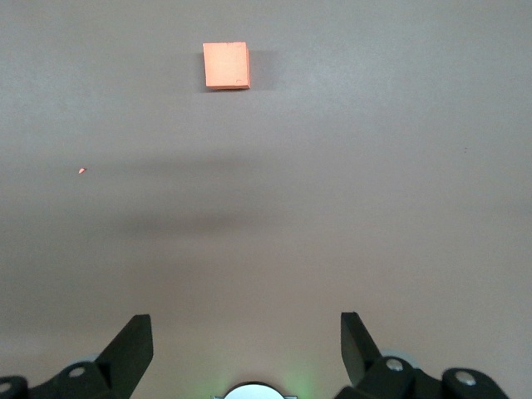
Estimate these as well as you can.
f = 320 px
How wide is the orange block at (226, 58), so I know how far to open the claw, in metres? My estimate is 0.065 metres.
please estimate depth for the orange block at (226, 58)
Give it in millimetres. Close to 476 millimetres.
